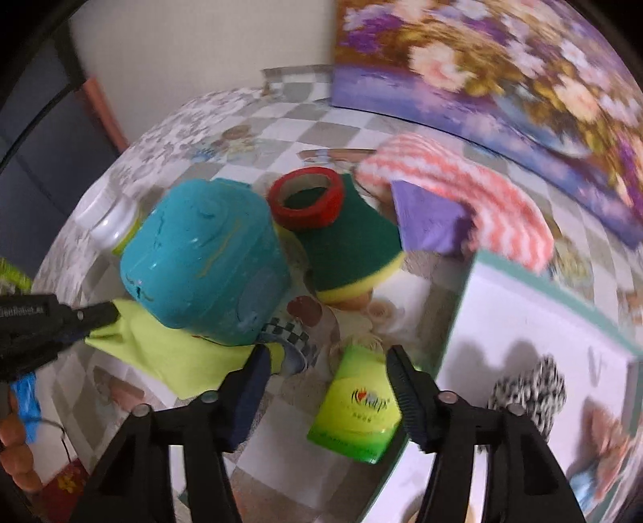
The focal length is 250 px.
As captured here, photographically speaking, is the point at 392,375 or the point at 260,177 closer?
the point at 392,375

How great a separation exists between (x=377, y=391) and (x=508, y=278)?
128 millimetres

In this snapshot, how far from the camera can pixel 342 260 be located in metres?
0.157

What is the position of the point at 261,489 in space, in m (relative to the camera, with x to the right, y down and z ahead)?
(-0.044, 0.139, 0.120)

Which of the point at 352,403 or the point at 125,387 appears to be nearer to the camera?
the point at 352,403

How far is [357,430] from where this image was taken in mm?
116

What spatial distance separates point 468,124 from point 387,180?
0.639 feet

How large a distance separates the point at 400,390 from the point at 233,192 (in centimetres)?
12.0

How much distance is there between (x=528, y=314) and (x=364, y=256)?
145 mm

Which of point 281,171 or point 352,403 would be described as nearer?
point 352,403

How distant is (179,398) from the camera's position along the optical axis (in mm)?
149

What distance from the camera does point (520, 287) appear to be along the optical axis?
0.148 m

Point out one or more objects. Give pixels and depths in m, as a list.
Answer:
- red tape roll [308,197]: 0.183 m
- white tray [523,314]: 0.149 m
- pink chevron towel [462,189]: 0.163 m
- teal box [205,261]: 0.098 m
- green tissue pack [358,406]: 0.122 m
- purple packet [426,221]: 0.154 m

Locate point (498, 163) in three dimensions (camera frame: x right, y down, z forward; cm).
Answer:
(22.2, -15.5, 23.2)

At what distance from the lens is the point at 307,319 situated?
0.172m

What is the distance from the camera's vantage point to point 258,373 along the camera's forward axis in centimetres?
9.7

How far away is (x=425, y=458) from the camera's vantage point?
118 mm
